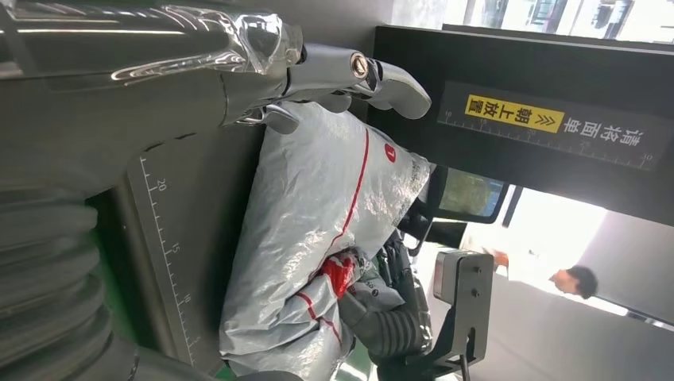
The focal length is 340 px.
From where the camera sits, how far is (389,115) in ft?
1.350
